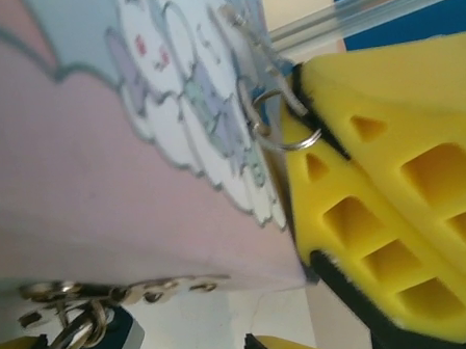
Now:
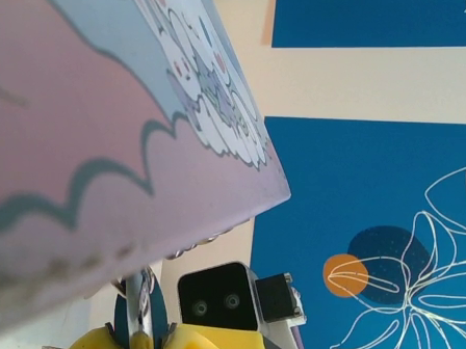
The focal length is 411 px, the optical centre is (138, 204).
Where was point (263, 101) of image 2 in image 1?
hidden
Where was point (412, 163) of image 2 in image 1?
out of view
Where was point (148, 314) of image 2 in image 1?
moved
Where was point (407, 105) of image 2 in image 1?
out of view
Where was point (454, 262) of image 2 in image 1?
out of view
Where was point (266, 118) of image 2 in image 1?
hidden
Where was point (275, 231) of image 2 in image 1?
hidden
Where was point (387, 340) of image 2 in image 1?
out of view
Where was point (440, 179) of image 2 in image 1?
out of view
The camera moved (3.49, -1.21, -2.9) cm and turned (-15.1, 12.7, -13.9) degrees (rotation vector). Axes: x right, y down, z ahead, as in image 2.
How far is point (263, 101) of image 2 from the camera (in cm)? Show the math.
Same point in image 1: hidden, so can't triangulate
Depth by eye: about 63.6 cm
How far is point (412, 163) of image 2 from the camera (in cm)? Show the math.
Same point in image 1: out of view, so can't triangulate
Depth by eye: about 57.4 cm
